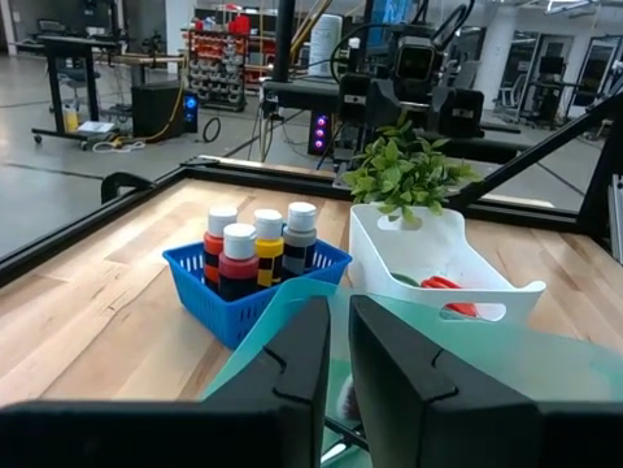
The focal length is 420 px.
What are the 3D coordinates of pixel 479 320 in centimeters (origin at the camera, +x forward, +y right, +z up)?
(32.7, 13.0, -6.7)

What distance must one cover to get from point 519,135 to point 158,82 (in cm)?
447.7

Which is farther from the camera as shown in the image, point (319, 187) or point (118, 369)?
point (319, 187)

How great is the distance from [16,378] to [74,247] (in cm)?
22.5

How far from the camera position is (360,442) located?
0.271 m

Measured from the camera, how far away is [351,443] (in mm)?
273

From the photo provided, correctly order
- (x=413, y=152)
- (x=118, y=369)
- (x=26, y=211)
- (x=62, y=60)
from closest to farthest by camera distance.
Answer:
(x=118, y=369)
(x=413, y=152)
(x=26, y=211)
(x=62, y=60)

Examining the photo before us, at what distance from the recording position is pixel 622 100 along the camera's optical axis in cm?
63.8

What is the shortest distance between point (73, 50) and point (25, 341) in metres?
4.248

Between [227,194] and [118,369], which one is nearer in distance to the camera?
[118,369]

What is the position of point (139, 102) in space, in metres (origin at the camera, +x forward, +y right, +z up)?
(4.468, -1.850, 1.415)

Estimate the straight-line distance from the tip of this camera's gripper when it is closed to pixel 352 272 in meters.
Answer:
0.356

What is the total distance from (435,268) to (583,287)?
7.85 inches

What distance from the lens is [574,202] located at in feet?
12.005

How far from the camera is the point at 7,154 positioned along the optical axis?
3594mm

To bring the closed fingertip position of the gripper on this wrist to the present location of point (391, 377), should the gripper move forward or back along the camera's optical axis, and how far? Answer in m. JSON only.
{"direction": "back", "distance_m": 0.036}

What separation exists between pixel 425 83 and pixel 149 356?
18.27 inches

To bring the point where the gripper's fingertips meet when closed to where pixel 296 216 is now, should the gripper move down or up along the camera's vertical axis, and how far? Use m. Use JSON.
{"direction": "up", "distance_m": 0.037}

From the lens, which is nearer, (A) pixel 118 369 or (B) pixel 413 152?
(A) pixel 118 369

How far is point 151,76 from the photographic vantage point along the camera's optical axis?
5238mm

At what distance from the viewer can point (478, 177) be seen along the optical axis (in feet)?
1.770

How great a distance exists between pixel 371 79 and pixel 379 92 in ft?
0.080

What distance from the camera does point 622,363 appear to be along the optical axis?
11.51 inches

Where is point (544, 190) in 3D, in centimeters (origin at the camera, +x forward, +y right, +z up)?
(393.4, 216.4, 40.4)

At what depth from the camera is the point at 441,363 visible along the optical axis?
0.069m

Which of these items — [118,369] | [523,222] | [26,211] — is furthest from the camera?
[26,211]

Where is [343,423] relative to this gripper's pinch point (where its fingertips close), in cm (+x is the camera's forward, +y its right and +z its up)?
(17.6, 1.4, -10.9)
